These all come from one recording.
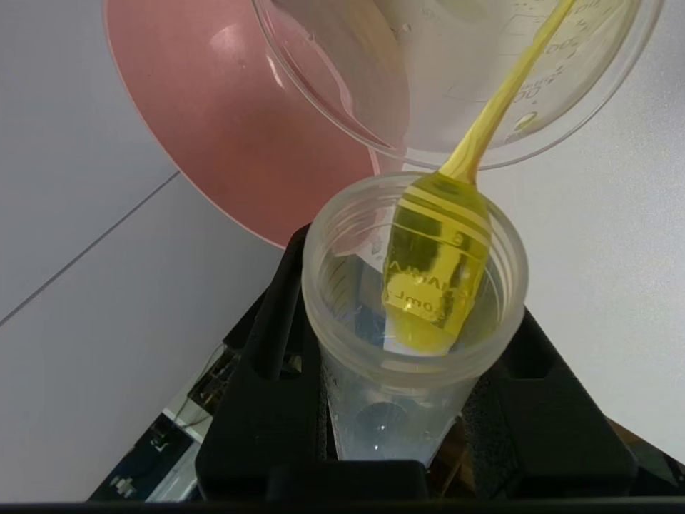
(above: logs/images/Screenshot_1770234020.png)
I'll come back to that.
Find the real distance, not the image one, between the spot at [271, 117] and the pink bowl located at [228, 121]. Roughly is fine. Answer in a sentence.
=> The actual distance between the spot at [271, 117] and the pink bowl located at [228, 121] is close to 1 inch.
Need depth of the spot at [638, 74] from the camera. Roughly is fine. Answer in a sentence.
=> The estimated depth of the spot at [638, 74] from the camera is 7 inches.
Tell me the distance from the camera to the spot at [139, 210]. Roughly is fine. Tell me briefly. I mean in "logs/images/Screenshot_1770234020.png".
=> The depth of the spot at [139, 210] is 15 inches.
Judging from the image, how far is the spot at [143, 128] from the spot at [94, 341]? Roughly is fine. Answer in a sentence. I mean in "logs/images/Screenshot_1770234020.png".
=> Taking depth into account, the spot at [143, 128] and the spot at [94, 341] are 8 inches apart.
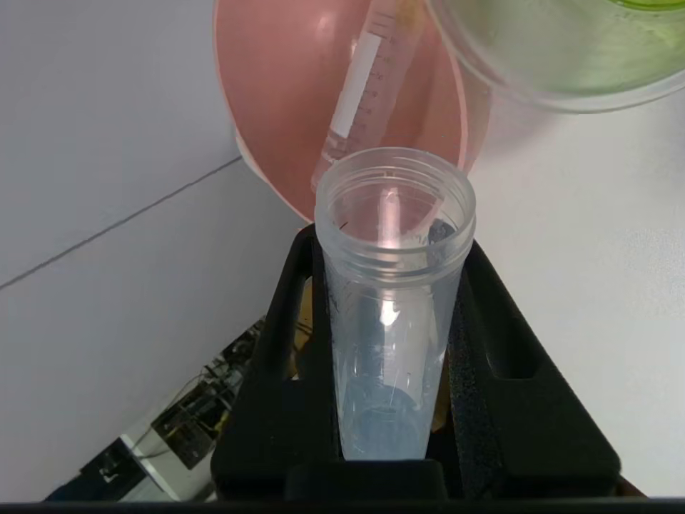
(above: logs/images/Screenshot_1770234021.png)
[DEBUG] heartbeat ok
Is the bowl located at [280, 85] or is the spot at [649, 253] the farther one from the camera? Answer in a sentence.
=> Ranking the bowl located at [280, 85] and the spot at [649, 253] by depth, the farther comes out as the bowl located at [280, 85].
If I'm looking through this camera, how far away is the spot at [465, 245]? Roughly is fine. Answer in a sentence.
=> From the lens, the spot at [465, 245] is about 4 inches away.
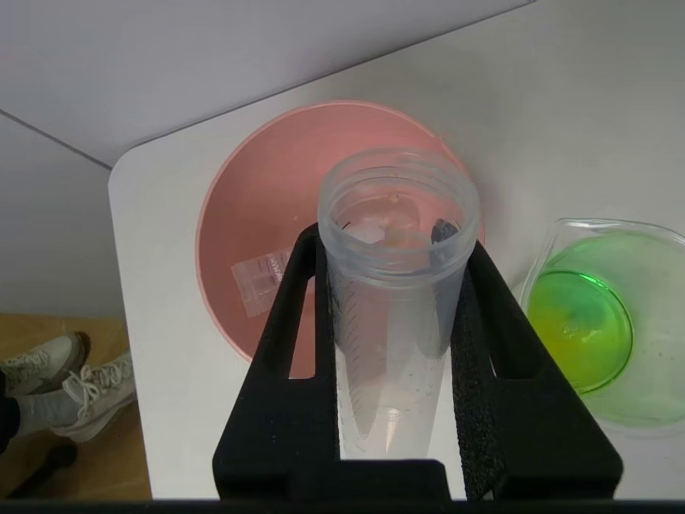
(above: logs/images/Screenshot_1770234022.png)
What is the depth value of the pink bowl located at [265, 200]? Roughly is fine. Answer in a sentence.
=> Measured from the camera, the pink bowl located at [265, 200] is 11 inches away.
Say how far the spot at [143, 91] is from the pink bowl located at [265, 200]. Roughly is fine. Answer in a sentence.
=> The vector from the spot at [143, 91] to the pink bowl located at [265, 200] has a length of 4 inches.
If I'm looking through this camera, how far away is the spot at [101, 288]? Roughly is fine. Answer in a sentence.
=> In camera coordinates, the spot at [101, 288] has a depth of 28 inches.
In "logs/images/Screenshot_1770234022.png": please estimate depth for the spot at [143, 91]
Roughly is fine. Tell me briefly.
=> The depth of the spot at [143, 91] is 12 inches.
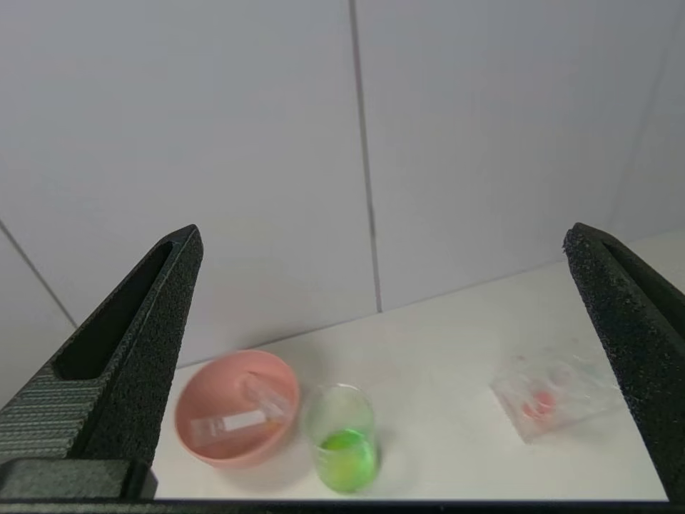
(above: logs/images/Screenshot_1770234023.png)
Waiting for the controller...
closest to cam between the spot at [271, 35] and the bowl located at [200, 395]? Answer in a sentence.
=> Of the two, the spot at [271, 35] and the bowl located at [200, 395], the one nearest the camera is the spot at [271, 35].
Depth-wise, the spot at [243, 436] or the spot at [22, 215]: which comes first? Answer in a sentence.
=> Between the spot at [243, 436] and the spot at [22, 215], the one closer to the camera is the spot at [22, 215].
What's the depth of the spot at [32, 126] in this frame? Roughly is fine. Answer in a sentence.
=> The distance between the camera and the spot at [32, 126] comes out to 17 inches.
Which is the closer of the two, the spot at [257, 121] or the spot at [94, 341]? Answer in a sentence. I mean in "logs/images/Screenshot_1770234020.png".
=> Out of the spot at [257, 121] and the spot at [94, 341], closest to the camera is the spot at [257, 121].
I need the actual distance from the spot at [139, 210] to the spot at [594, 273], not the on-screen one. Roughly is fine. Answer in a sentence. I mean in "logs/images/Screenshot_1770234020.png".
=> The estimated distance from the spot at [594, 273] to the spot at [139, 210] is 14 inches.
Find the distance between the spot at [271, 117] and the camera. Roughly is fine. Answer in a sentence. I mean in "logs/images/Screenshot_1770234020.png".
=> The spot at [271, 117] lies at roughly 11 inches from the camera.
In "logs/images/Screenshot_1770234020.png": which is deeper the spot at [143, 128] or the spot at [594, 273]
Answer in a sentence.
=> Between the spot at [143, 128] and the spot at [594, 273], the more distant from the lens is the spot at [143, 128].
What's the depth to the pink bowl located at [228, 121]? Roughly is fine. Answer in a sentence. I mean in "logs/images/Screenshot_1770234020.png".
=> The distance between the lens and the pink bowl located at [228, 121] is 10 inches.
